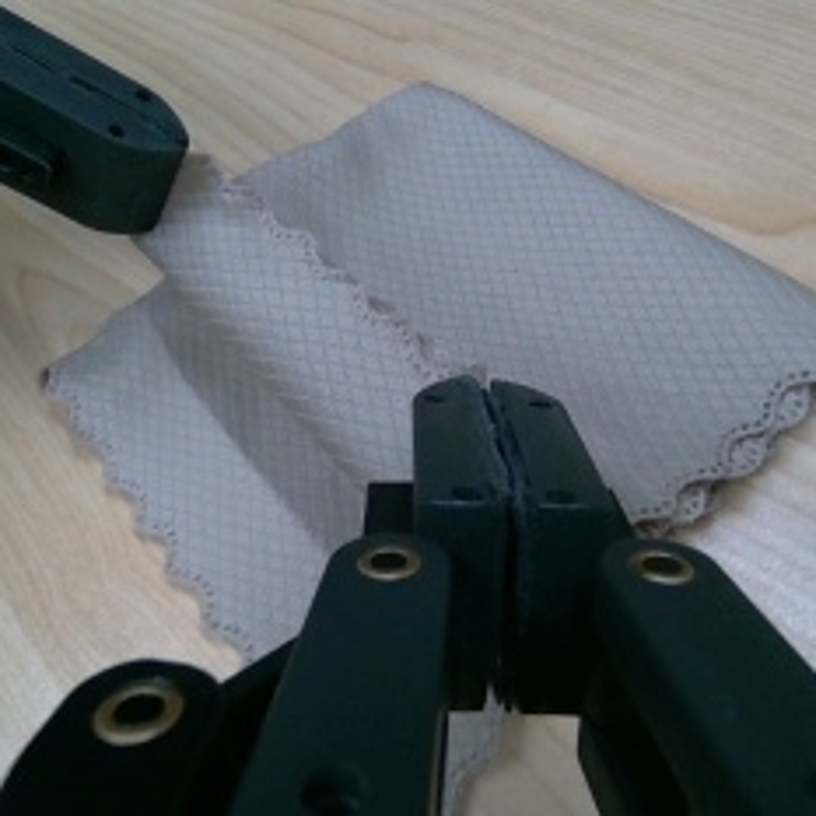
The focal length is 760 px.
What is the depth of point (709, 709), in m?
0.05
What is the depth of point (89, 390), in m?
0.17
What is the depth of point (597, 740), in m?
0.07
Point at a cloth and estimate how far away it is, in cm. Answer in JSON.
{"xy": [422, 253], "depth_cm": 17.2}
